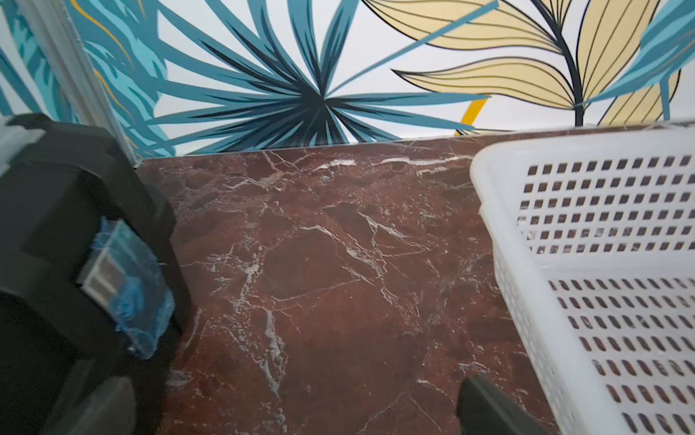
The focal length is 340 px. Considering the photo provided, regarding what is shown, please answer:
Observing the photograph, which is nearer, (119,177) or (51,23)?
(119,177)

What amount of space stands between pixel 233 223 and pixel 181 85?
206 mm

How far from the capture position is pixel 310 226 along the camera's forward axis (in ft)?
1.206

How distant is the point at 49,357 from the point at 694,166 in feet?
1.376

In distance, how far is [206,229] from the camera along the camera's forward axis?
36.3 centimetres

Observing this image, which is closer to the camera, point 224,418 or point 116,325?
point 116,325

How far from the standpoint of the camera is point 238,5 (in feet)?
1.227

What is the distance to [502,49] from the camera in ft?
1.463

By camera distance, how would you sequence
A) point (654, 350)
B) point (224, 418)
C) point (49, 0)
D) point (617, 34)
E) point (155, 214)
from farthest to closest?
point (617, 34), point (49, 0), point (654, 350), point (224, 418), point (155, 214)

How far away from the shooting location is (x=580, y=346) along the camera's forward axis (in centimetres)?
17.4

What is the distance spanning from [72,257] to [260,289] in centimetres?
17.6

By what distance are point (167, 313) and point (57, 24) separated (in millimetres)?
379

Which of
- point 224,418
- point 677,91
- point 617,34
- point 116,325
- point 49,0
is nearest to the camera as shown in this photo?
point 116,325

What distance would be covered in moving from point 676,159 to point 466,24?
24.1 cm

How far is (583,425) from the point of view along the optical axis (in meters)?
0.154

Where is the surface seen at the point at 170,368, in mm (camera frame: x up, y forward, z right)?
(-113, 262, -144)

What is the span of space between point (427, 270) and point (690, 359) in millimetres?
174

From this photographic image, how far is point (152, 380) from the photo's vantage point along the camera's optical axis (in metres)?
0.219

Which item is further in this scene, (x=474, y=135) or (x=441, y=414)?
(x=474, y=135)

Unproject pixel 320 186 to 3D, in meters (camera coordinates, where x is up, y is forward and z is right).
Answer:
(0.036, 0.413, -0.036)

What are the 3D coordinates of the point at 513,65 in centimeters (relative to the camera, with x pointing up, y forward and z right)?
(18.2, 46.1, 20.4)

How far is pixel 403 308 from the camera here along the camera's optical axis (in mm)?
306

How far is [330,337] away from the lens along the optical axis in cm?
28.6
